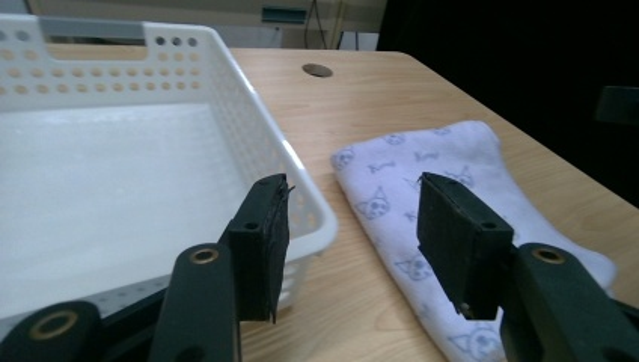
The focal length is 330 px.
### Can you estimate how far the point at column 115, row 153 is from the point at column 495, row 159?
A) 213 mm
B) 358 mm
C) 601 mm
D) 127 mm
B

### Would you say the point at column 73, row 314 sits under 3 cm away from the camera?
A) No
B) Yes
A

